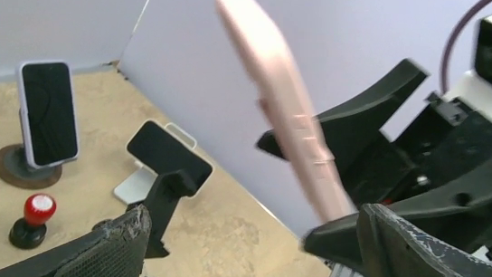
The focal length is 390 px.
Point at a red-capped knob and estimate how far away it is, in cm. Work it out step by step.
Location: (40, 207)
Endpoints: (39, 194), (39, 225)
Size in the image = 225 - 194 = 31 px
Actual size ≈ 4.0 cm
Depth = focal length · actual size / size in the image = 390 · 4.0 / 31 = 50.3 cm
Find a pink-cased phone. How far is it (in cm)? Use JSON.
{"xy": [255, 35], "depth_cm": 13.1}
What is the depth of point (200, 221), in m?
0.740
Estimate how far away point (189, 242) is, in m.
0.686
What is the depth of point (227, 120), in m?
0.930
